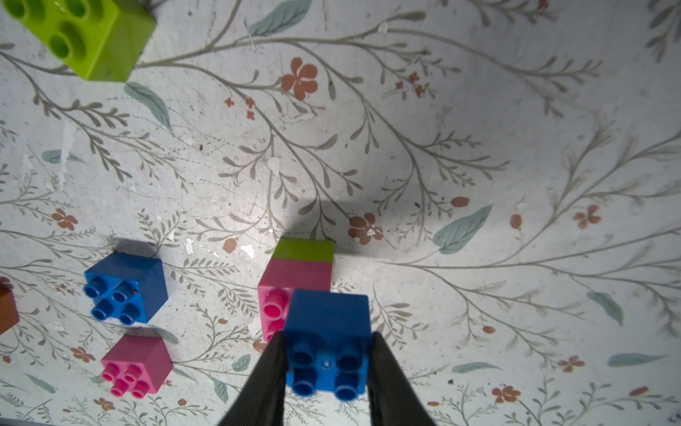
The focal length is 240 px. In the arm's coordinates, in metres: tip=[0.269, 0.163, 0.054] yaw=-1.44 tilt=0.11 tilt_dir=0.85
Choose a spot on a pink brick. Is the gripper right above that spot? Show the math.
Pink brick: at (291, 284)
Spot straight below the gripper: (332, 344)
Error right in the image ≈ -0.020 m
Error up in the image ≈ 0.012 m
Image right, in the arm's axes = (cos(yaw), sin(yaw)) = (cos(-1.44), sin(-1.44)) = (0.130, -0.991)
Image up, in the arm's axes = (-sin(yaw), cos(yaw)) = (0.991, 0.130)
Move = error right * image right + error up * image up = -0.020 * (0.130, -0.991) + 0.012 * (0.991, 0.130) = (0.009, 0.021) m
Goal = tip + move = (0.269, 0.163) + (0.009, 0.021) = (0.278, 0.184) m
Length of the move = sqrt(0.009^2 + 0.021^2) = 0.023 m
Lined up (within 0.02 m)? 0.023 >= 0.02, so no
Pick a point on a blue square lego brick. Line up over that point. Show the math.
Blue square lego brick: at (328, 332)
Spot straight below the gripper: (332, 344)
Error right in the image ≈ -0.001 m
Error up in the image ≈ 0.014 m
Image right, in the arm's axes = (cos(yaw), sin(yaw)) = (cos(-1.44), sin(-1.44)) = (0.130, -0.991)
Image up, in the arm's axes = (-sin(yaw), cos(yaw)) = (0.991, 0.130)
Move = error right * image right + error up * image up = -0.001 * (0.130, -0.991) + 0.014 * (0.991, 0.130) = (0.014, 0.003) m
Goal = tip + move = (0.269, 0.163) + (0.014, 0.003) = (0.283, 0.166) m
Length of the move = sqrt(0.014^2 + 0.003^2) = 0.014 m
Lined up already (within 0.02 m)? 0.014 < 0.02, so yes
